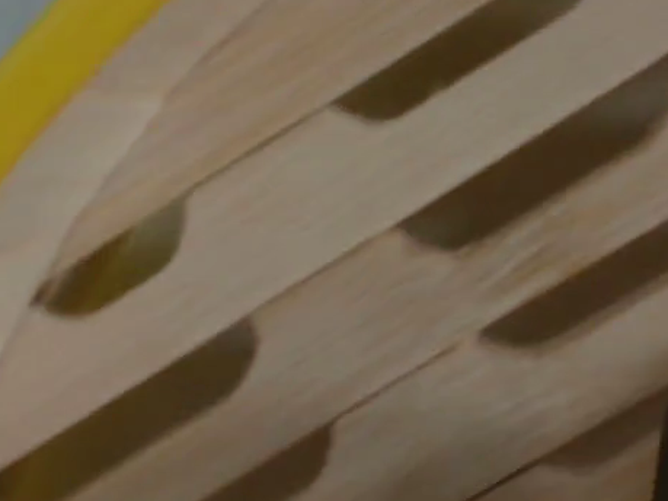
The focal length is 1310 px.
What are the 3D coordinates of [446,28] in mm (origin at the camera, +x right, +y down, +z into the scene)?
(11, -22, 130)

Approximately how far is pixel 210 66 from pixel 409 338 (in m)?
0.034

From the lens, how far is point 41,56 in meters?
0.106

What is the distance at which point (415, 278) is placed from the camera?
5.25 inches

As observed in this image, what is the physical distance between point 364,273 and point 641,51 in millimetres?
35

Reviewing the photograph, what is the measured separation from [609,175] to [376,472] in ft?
0.125

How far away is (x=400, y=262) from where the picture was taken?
0.438 ft

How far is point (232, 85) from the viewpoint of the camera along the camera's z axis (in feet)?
0.432

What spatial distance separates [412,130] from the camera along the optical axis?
0.132 m

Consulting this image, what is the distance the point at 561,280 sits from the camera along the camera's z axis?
132 millimetres

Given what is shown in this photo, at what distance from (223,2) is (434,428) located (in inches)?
1.87

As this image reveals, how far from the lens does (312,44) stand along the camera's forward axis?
0.131 m

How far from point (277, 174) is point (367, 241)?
0.037 ft

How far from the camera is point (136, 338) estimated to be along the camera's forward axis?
0.444 feet

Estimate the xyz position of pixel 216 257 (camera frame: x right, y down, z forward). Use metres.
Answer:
(-0.012, 0.001, 0.134)

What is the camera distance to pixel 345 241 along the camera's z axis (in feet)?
0.438

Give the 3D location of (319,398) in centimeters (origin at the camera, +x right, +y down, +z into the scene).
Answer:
(-0.1, 1.5, 13.5)

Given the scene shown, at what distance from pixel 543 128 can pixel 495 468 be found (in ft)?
0.113
